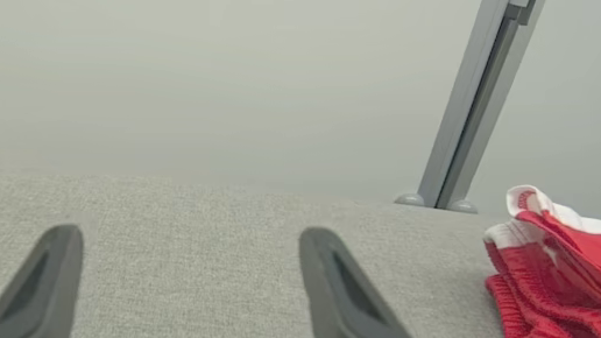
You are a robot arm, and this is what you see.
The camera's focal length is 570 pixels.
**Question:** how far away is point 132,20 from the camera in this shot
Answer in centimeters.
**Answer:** 66.6 centimeters

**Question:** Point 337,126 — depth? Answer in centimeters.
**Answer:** 74.2 centimeters

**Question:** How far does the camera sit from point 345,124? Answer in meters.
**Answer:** 0.741 meters

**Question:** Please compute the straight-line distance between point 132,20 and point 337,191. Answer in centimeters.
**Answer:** 34.2 centimeters

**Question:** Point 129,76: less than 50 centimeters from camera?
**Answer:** No

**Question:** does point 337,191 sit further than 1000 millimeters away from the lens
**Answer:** No

